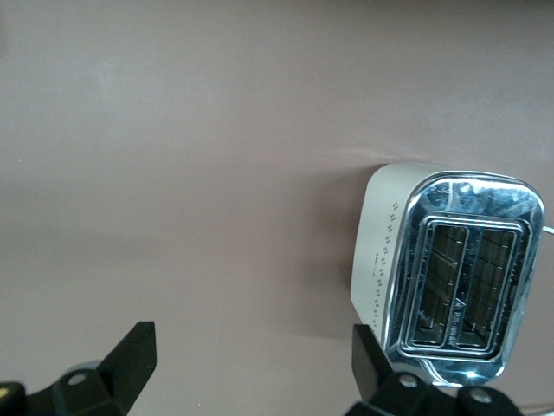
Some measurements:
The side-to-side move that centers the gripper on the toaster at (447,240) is 0.196 meters right.
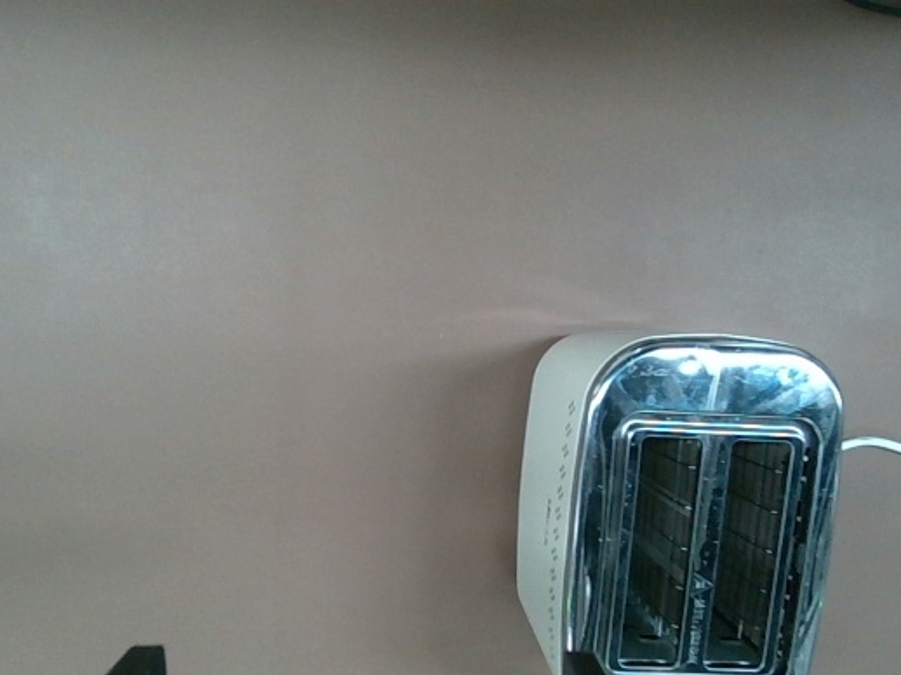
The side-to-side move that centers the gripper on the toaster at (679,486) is 0.167 meters right.
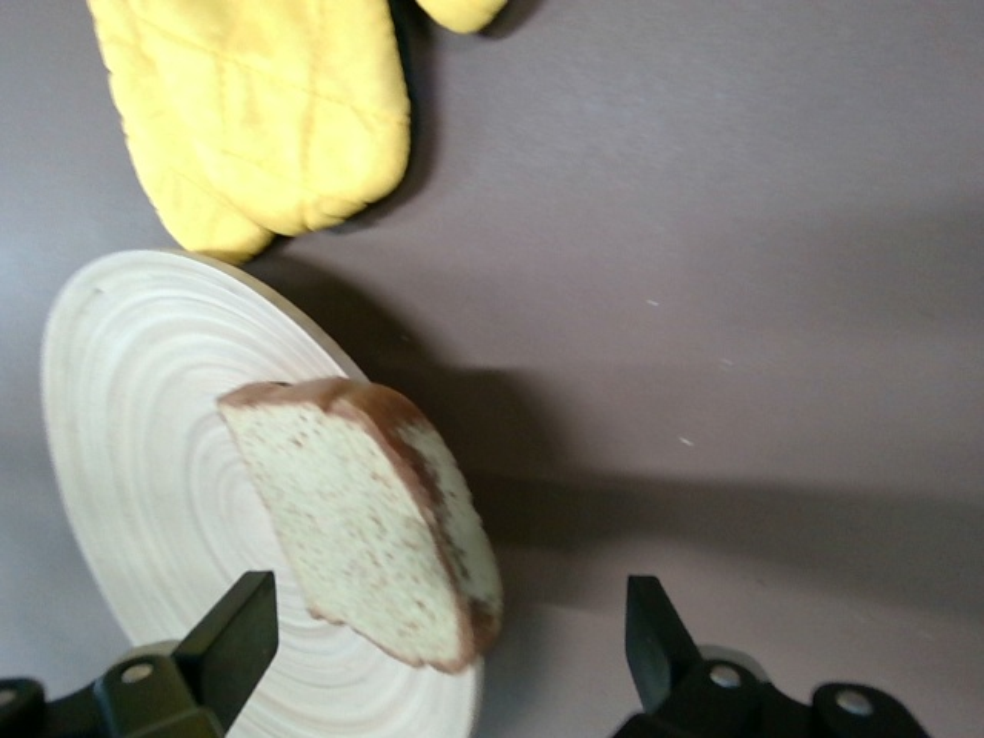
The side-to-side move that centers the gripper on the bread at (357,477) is 0.033 meters left.
